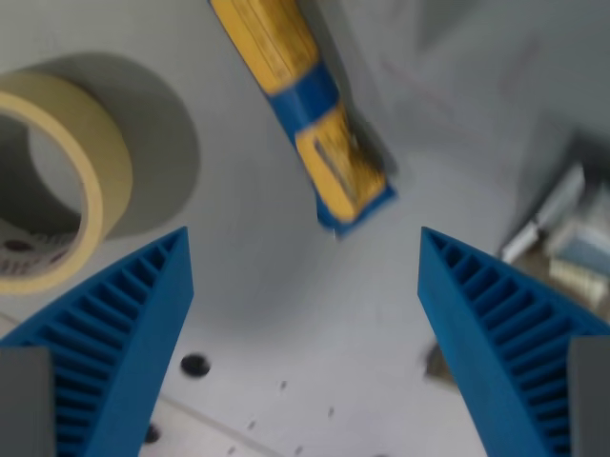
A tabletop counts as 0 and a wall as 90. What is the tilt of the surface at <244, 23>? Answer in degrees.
approx. 23 deg
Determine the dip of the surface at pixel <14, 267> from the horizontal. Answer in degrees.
approx. 87 deg
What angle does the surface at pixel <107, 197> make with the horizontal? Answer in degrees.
approx. 89 deg
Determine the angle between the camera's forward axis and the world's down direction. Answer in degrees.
approx. 22 deg
